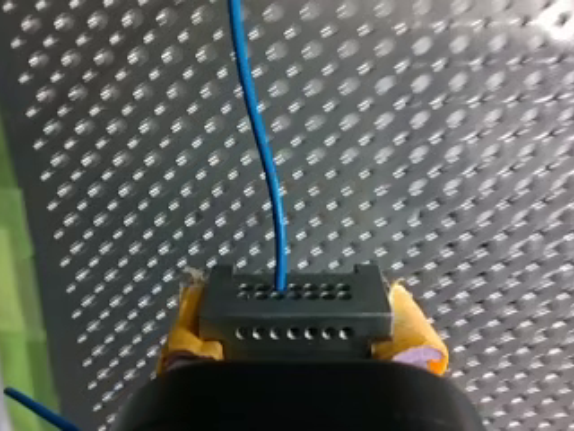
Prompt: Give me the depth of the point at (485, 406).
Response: Approximately 36.8 cm.

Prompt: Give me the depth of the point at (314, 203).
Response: Approximately 33.1 cm.

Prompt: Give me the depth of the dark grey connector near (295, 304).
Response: Approximately 11.8 cm.

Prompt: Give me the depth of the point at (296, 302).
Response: Approximately 11.9 cm.

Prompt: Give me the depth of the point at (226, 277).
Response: Approximately 12.9 cm.

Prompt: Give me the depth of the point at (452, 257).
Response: Approximately 33.5 cm.

